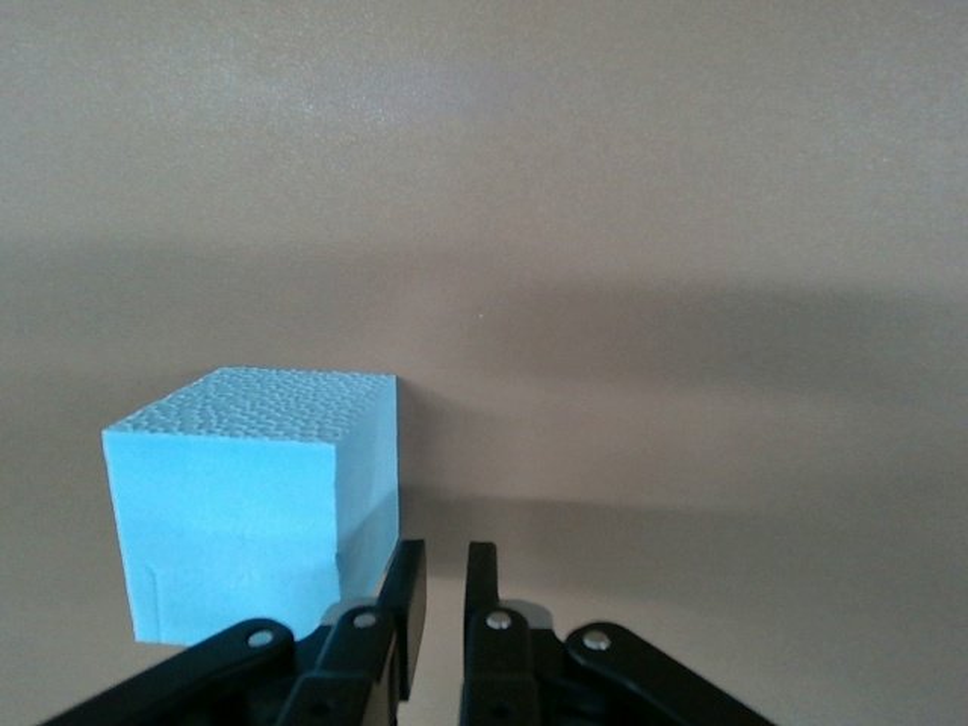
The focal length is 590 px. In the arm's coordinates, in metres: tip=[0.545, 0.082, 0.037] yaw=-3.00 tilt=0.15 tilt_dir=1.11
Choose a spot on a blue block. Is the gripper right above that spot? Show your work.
Blue block: pixel (244, 501)
Spot straight below the gripper: (464, 513)
Offset right in the image ≈ -0.046 m
Offset up in the image ≈ 0.033 m
Image right, in the arm's axes = (cos(yaw), sin(yaw)) = (cos(-3.00), sin(-3.00)) = (-0.990, -0.141)
Image up, in the arm's axes = (-sin(yaw), cos(yaw)) = (0.141, -0.990)
Move = offset right × image right + offset up × image up = -0.046 × (-0.990, -0.141) + 0.033 × (0.141, -0.990) = (0.050, -0.026) m
Goal = tip + move = (0.545, 0.082) + (0.050, -0.026) = (0.595, 0.056) m
Distance to move = √(0.050² + (-0.026)²) = 0.056 m
Lined up (within 0.02 m)? 0.056 ≥ 0.02, so no
